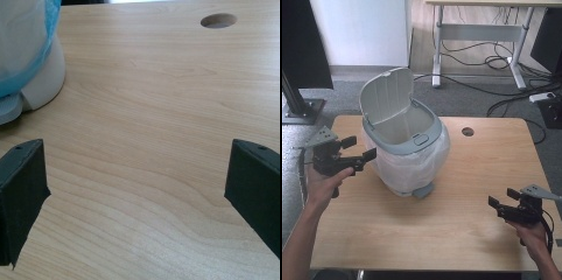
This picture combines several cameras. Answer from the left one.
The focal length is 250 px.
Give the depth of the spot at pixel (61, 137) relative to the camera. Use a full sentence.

The spot at pixel (61, 137) lies at roughly 25.6 cm from the camera.

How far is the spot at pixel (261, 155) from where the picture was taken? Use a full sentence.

The range from the camera to the spot at pixel (261, 155) is 8.7 cm.

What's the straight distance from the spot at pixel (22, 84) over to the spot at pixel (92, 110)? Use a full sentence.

A string stretched from the spot at pixel (22, 84) to the spot at pixel (92, 110) would measure 8.1 cm.

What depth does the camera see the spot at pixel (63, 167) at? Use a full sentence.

The spot at pixel (63, 167) sits 22.7 cm from the camera.

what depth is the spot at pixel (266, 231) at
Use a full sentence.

The camera sees the spot at pixel (266, 231) at a depth of 8.3 cm.

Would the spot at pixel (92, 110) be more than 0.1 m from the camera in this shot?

Yes.

